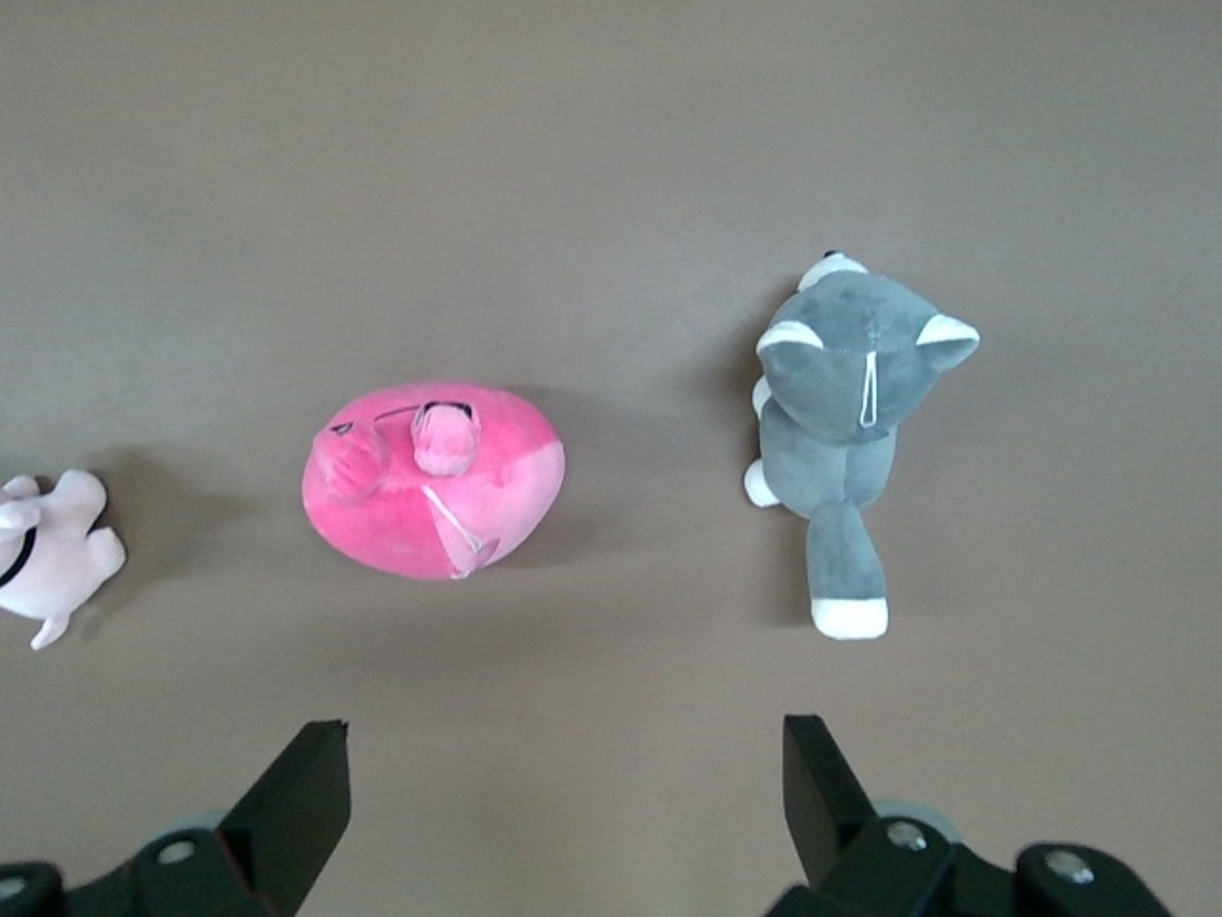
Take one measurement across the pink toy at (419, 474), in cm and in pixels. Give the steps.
Physical size ≈ 16.6 cm
Opposite edges: (314, 448), (548, 507)
Size in the image = √((548 − 314)² + (507 − 448)²) = 241 px
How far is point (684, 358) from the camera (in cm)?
61.6
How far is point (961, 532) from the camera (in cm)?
62.4
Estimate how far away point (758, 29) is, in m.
0.59
